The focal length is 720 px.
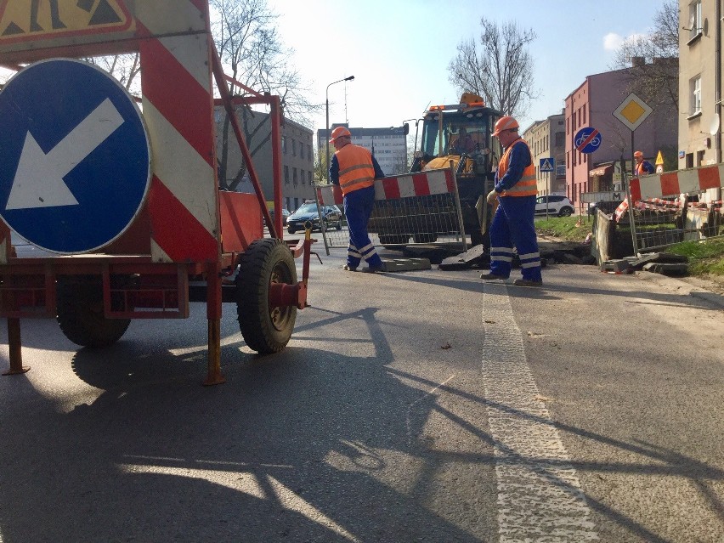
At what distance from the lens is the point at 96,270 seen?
13.8 ft

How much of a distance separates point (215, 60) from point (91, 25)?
0.73 meters

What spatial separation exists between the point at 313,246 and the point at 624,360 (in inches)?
496

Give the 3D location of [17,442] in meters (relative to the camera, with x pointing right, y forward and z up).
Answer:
(-1.64, 3.44, -0.81)

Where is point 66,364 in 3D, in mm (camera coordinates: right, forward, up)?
(-2089, 5102, -661)

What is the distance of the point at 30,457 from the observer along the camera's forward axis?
3221mm

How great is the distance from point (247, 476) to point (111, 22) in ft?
8.88

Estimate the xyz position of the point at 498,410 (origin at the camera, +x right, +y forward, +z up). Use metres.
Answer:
(0.70, 3.69, -0.71)

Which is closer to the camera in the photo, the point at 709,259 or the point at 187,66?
the point at 187,66

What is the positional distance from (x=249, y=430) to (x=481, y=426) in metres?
1.12

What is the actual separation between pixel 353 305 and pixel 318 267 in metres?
4.58

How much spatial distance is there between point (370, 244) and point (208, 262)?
22.7 feet

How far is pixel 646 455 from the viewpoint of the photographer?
3016 millimetres

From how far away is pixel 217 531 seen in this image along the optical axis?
2.45 metres

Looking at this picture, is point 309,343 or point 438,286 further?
point 438,286

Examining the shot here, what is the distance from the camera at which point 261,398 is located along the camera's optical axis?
404 cm

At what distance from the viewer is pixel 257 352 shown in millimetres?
5242

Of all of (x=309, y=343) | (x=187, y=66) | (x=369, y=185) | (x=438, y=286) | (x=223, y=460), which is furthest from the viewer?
(x=369, y=185)

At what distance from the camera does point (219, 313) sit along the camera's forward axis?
429 cm

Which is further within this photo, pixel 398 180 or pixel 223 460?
pixel 398 180

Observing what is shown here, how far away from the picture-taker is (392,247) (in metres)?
13.7

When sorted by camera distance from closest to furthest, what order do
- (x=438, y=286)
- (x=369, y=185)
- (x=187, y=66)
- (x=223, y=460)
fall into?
(x=223, y=460)
(x=187, y=66)
(x=438, y=286)
(x=369, y=185)

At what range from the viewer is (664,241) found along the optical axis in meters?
12.0
